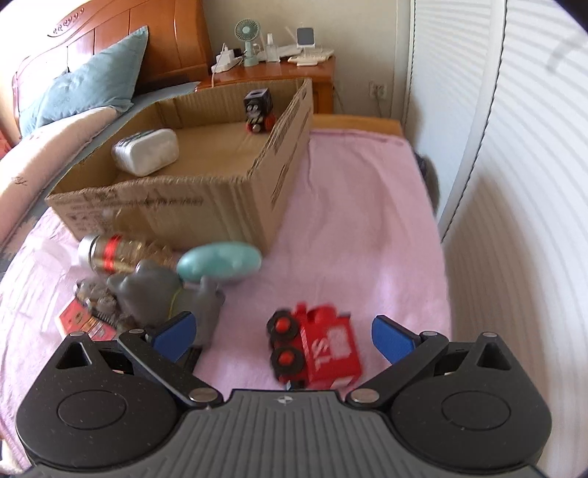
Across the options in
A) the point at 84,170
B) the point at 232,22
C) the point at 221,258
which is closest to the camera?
the point at 221,258

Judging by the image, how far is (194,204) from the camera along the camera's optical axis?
0.576ft

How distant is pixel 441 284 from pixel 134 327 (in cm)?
23.3

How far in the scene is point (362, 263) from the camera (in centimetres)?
20.3

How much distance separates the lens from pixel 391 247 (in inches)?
8.12

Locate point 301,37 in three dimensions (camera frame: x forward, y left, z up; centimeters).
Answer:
(74.9, -6.0, 76.2)

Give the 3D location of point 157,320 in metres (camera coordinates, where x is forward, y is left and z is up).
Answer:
(0.157, 0.081, -0.043)

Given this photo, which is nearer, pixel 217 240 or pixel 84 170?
pixel 217 240

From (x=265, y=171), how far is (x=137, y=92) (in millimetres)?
1231

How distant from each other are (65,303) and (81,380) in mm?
238

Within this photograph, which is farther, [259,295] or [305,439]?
[259,295]

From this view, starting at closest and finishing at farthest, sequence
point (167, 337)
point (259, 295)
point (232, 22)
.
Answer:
point (167, 337), point (259, 295), point (232, 22)

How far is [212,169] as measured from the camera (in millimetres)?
286

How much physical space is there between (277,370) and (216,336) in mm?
59

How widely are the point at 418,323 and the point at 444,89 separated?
2.456ft

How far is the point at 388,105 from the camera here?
1.08m

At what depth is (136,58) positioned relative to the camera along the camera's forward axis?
0.78m

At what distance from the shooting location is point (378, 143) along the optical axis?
1.011ft

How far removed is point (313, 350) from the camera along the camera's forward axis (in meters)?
0.14

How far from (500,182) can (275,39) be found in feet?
3.49

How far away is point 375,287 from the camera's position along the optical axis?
187 mm

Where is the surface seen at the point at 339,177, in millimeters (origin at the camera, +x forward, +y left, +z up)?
(274, -57, 78)
